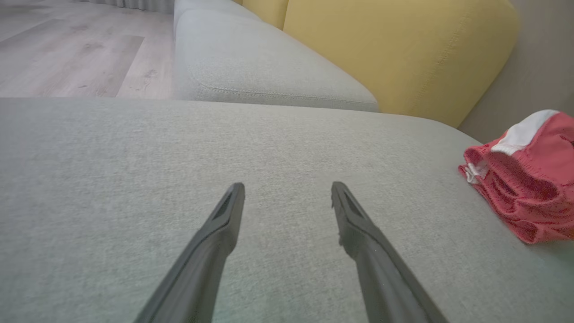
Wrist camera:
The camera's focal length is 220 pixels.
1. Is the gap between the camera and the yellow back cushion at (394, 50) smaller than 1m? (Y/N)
Y
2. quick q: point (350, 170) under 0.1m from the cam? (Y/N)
N
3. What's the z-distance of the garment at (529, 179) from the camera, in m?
The garment at (529, 179) sits 0.22m from the camera.
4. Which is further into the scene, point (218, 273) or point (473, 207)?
For point (218, 273) versus point (473, 207), the deeper object is point (473, 207).
